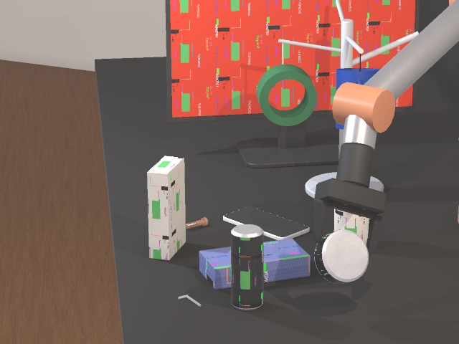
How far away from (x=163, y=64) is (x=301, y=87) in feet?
2.558

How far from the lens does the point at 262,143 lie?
11.499 feet

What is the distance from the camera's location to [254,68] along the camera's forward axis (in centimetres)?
339.7

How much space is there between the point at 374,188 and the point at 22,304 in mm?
1773

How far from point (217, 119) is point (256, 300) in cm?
77.7

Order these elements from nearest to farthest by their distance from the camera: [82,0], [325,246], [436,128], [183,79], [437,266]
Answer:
[325,246] < [437,266] < [183,79] < [436,128] < [82,0]

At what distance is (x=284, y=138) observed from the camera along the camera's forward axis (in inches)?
136.48

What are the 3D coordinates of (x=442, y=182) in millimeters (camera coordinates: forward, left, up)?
(3299, -422, -21)

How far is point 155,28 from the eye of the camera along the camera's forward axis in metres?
6.824

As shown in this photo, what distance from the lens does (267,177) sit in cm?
333.5

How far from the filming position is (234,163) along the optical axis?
341.5cm

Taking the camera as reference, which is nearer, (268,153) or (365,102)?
(365,102)

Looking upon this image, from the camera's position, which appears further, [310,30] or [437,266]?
[310,30]

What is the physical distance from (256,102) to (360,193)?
30.33 inches

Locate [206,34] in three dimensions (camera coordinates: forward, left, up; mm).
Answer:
(3359, 47, 279)

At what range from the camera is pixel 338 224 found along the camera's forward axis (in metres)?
2.959

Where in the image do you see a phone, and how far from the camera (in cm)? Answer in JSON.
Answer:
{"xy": [267, 223], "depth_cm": 307.2}

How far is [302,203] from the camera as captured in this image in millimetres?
3190
